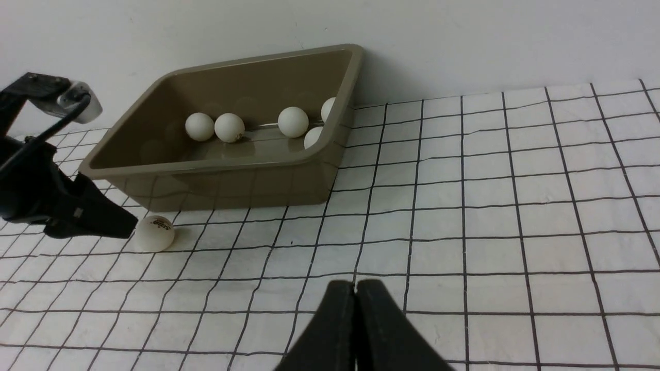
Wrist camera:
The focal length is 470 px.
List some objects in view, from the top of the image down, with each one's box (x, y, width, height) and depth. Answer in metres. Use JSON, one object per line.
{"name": "brown box", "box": [79, 44, 285, 167], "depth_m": 0.611}
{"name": "white ball", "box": [277, 107, 32, 31], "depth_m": 0.595}
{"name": "white ball", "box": [185, 112, 29, 30], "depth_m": 0.652}
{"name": "white ball", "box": [214, 113, 31, 30], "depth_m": 0.634}
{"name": "white ball", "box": [304, 127, 19, 22], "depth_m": 0.552}

